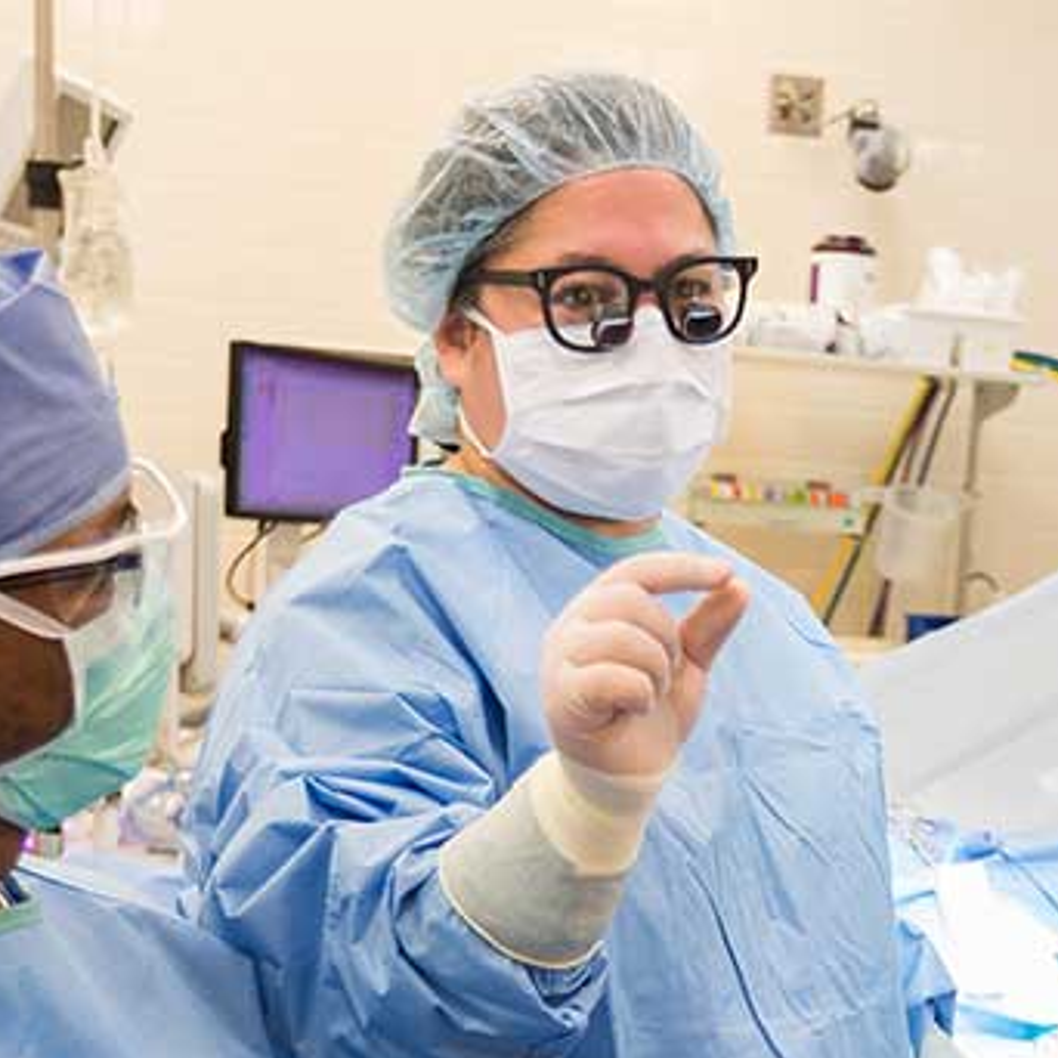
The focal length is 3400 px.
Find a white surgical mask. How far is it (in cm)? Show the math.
Location: (607, 416)
Opposite edges: (459, 419), (728, 412)
Size in the image = sqrt((728 - 459)^2 + (419 - 412)^2) = 269 px
Physical size: about 15.2 cm
Depth = focal length * physical size / size in the image = 3400 * 15.2 / 269 = 192.1 cm
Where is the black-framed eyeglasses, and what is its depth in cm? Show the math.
Location: (620, 295)
Opposite edges: (477, 283), (747, 298)
Size in the image = sqrt((747 - 477)^2 + (298 - 283)^2) = 270 px
Physical size: about 15.2 cm
Depth = focal length * physical size / size in the image = 3400 * 15.2 / 270 = 191.4 cm
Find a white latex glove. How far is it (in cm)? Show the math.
Location: (595, 759)
Opposite edges: (505, 954), (688, 555)
Size in the image = sqrt((688 - 505)^2 + (954 - 555)^2) = 439 px
Physical size: about 20.6 cm
Depth = focal length * physical size / size in the image = 3400 * 20.6 / 439 = 159.5 cm
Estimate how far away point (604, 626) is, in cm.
156.1
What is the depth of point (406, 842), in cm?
165.5
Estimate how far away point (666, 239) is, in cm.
192.3
